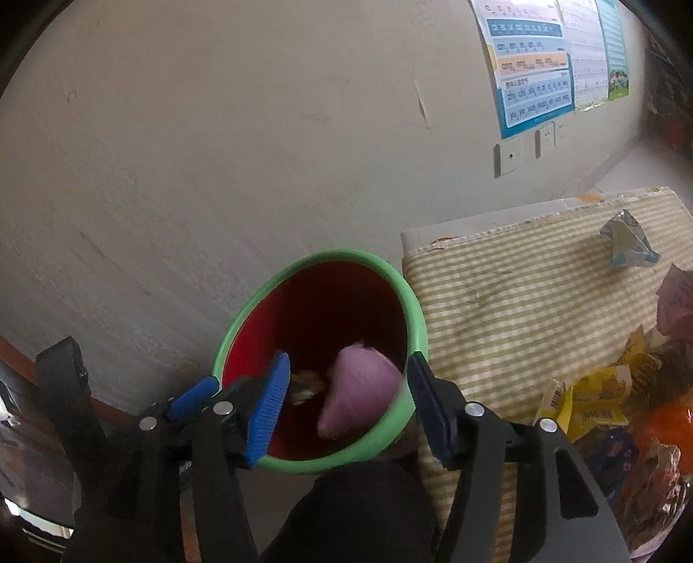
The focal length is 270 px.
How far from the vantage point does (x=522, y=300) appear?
21.5 centimetres

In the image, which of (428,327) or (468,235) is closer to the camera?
(428,327)

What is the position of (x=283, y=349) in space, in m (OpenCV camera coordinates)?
(-0.096, 0.085, 0.385)

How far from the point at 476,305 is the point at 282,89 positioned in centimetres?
36.2

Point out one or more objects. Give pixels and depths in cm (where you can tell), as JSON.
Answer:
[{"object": "wall", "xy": [217, 152], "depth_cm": 30.7}, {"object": "silver-blue wrapper", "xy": [626, 243]}, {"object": "striped cloth", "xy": [520, 303], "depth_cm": 21.5}]

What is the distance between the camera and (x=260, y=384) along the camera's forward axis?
0.090 m

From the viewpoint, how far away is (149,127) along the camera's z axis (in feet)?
0.770

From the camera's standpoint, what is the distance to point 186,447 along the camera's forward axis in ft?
0.195

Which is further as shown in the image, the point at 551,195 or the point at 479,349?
the point at 551,195

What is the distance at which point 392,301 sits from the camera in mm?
262

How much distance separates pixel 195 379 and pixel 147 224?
0.481 m

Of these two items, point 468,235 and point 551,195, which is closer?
point 468,235

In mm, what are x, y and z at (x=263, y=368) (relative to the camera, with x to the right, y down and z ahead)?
(-119, 109, 356)

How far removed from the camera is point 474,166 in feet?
1.569

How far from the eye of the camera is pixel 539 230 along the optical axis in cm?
24.5

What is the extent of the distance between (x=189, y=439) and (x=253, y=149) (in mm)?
375

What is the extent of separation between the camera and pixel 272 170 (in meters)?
0.361

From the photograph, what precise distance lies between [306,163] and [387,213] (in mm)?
192
